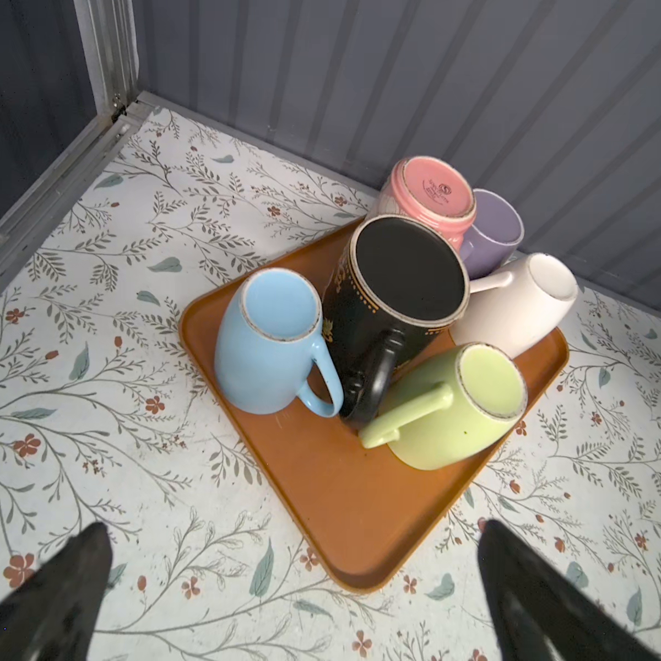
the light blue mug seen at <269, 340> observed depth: 239 mm
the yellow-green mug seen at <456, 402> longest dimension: 117 mm
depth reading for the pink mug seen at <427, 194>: 334 mm
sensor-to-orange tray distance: 309 mm
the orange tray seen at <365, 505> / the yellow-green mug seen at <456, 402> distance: 115 mm
